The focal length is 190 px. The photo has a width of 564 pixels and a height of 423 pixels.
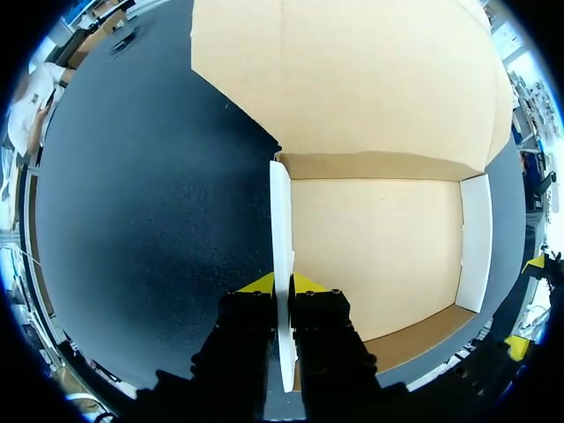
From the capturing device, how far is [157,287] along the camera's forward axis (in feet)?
0.361

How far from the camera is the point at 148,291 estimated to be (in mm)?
109

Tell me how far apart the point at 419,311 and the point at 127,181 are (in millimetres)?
283

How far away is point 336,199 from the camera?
121 millimetres

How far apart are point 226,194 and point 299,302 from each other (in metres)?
0.081

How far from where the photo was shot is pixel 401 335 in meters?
0.113

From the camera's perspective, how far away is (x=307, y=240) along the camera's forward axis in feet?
0.392

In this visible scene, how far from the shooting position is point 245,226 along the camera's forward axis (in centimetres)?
11.6

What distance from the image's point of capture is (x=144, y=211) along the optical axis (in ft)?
0.372

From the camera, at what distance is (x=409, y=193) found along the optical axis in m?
0.123

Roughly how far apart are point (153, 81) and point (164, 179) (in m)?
0.115

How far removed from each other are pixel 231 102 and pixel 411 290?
0.211 m

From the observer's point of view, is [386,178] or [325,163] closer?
[325,163]

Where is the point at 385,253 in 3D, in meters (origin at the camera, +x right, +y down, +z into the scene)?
(0.076, 0.034, 0.121)

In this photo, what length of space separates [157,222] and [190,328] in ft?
0.282

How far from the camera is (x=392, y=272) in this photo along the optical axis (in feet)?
0.394

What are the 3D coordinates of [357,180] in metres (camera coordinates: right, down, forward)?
(0.051, -0.019, 0.122)

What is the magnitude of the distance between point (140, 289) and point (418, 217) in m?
0.236

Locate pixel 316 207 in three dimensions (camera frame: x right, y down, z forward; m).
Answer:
(0.022, 0.000, 0.120)
